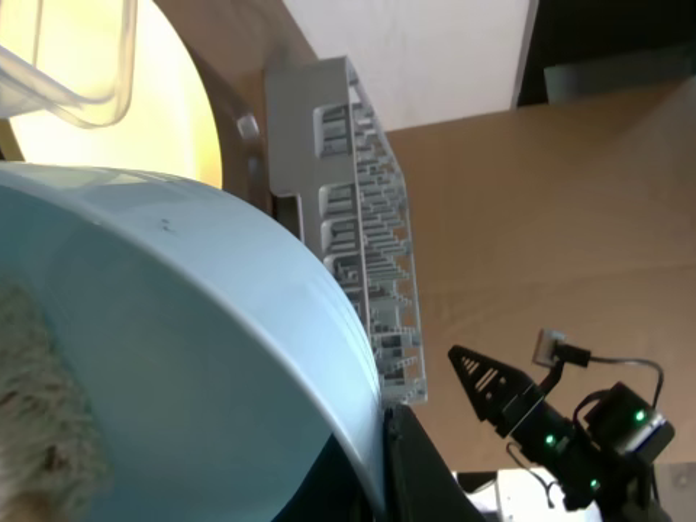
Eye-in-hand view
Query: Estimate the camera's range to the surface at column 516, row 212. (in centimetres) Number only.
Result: 107
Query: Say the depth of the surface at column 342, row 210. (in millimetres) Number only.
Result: 519
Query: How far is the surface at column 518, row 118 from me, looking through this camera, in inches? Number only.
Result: 43
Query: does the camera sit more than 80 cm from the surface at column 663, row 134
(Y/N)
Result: Y.
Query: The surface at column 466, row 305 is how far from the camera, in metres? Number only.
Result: 1.08
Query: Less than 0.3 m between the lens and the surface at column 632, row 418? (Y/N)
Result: N.
